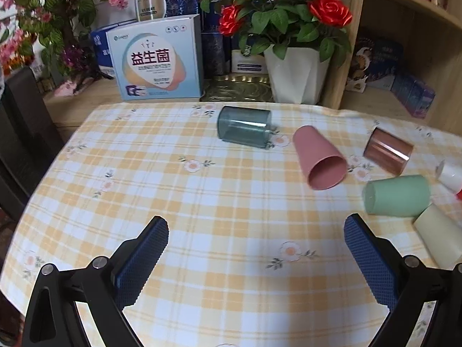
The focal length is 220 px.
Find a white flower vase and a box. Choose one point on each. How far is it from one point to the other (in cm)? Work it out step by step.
White flower vase: at (296, 77), depth ≈ 44.9 cm
Box: at (157, 56), depth ≈ 48.7 cm
Offset in the image plane ≈ 35.6 cm
Depth offset = 48.7 - 44.9 = 3.8 cm
Distance = sqrt(offset in the image plane^2 + depth offset^2) = sqrt(35.6^2 + 3.8^2) = 35.8 cm
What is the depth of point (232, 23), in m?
0.362
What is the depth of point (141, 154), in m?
0.373
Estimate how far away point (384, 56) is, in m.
0.614
